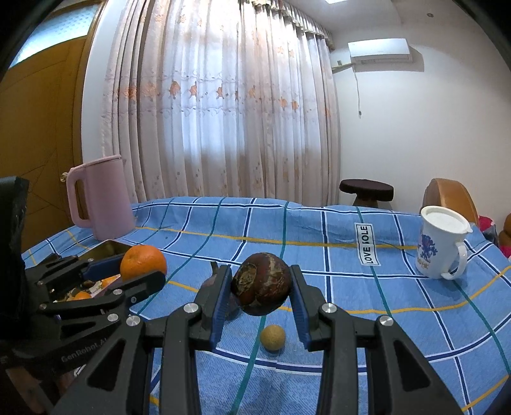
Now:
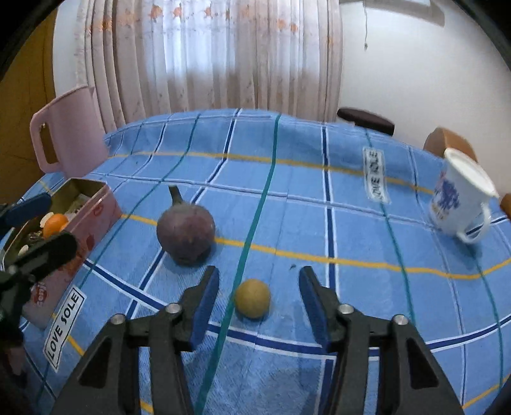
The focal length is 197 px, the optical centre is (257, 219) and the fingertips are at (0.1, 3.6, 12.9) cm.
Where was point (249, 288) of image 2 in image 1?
[270, 330]
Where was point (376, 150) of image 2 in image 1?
[366, 224]
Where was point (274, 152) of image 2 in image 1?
[284, 235]
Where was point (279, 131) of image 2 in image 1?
[287, 217]
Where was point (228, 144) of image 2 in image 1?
[246, 229]
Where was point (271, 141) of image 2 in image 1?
[281, 226]
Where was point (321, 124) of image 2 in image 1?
[321, 208]
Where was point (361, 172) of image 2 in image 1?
[354, 244]
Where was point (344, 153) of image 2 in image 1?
[339, 231]
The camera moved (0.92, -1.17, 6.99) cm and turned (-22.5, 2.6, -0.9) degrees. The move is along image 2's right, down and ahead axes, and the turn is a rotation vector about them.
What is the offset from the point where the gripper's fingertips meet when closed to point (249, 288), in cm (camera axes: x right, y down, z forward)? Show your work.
Match in image 1: (270, 330)
Lens distortion: too large to triangulate
Depth by eye ≈ 12.5 cm
Right of the camera ≈ -0.5 cm
Down from the camera ≈ 4.6 cm
Offset = (right, down, depth) - fingertips = (-0.5, 4.6, 12.5) - (0.1, 3.6, 12.9) = (-0.6, 1.0, -0.4) cm
Between the fingers? yes
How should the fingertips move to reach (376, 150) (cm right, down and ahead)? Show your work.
Match in image 1: (366, 224)
Lens distortion: too large to triangulate
Depth by eye ≈ 24.8 cm
Right of the camera ≈ 18.3 cm
Down from the camera ≈ -10.7 cm
Offset = (right, down, depth) - fingertips = (18.3, -10.7, 24.8) - (0.1, 3.6, 12.9) = (18.2, -14.3, 11.9) cm
Between the fingers? no
